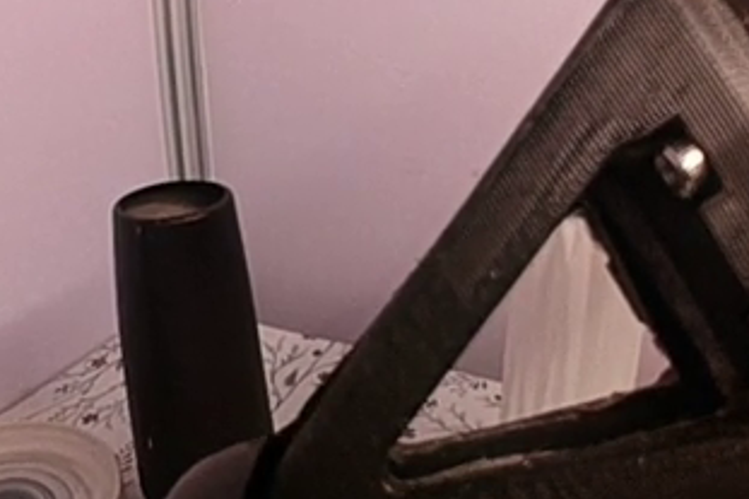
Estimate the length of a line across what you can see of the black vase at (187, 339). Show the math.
Actual size ≈ 8.2 cm
Edge pixels: (122, 349), (256, 329)
Apparent size = sqrt((256 - 122)^2 + (349 - 329)^2) = 135 px
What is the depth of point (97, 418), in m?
0.644
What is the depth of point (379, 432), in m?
0.098
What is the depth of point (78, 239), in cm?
70.1
